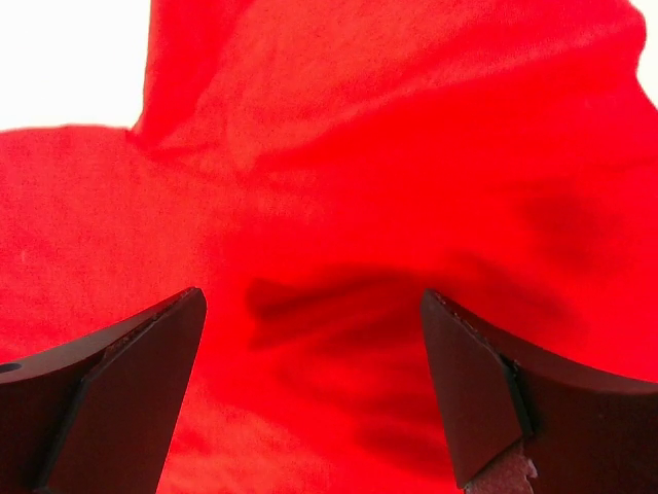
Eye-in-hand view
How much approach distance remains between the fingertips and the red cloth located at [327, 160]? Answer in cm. 4.2 centimetres forward.
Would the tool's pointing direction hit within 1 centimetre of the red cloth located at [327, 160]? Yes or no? No
